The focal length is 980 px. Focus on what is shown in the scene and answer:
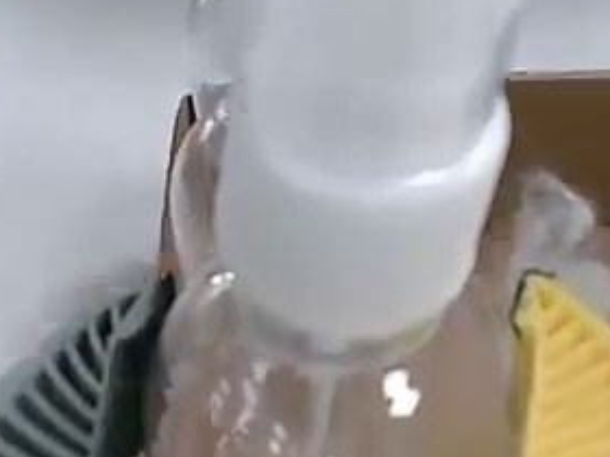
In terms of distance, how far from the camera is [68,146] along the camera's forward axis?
0.321 metres

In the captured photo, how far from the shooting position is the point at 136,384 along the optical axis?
0.114 metres

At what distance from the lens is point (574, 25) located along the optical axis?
380mm

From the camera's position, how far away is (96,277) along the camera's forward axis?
0.896 ft

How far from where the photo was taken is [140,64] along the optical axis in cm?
36.1

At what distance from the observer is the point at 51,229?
288 millimetres

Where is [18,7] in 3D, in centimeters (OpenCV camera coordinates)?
(-11.8, -9.1, 39.6)

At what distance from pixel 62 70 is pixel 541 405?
0.287 meters

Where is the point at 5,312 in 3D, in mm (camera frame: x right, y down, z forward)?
(-80, 22, 263)

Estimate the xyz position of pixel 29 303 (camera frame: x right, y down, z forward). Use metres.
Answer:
(-0.074, 0.020, 0.265)

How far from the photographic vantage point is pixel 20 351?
9.91 inches

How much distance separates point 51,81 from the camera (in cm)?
35.2

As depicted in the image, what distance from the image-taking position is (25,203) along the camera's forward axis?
29.8cm
